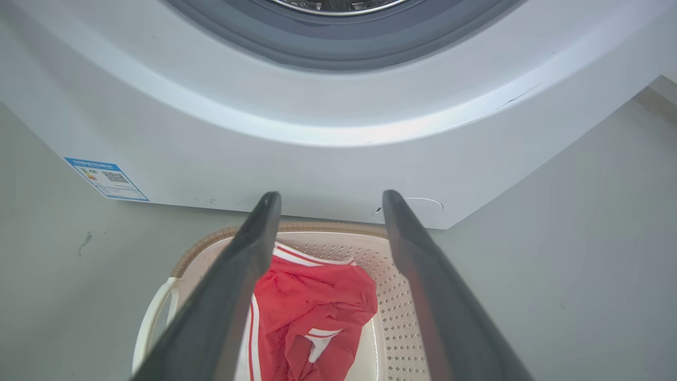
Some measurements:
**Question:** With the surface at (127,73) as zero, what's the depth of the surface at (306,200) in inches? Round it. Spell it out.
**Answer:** seven inches

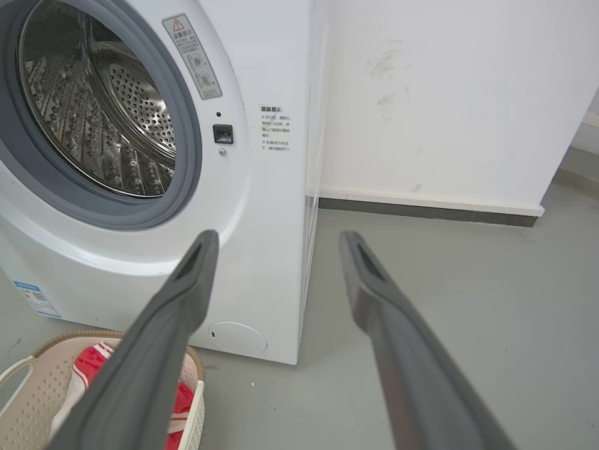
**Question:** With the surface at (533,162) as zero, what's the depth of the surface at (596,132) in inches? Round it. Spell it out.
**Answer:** thirteen inches

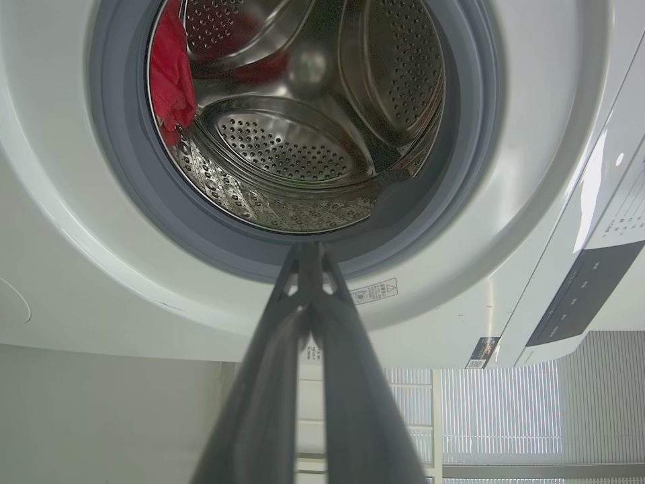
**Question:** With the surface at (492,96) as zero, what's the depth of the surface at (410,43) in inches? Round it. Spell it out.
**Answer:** twelve inches

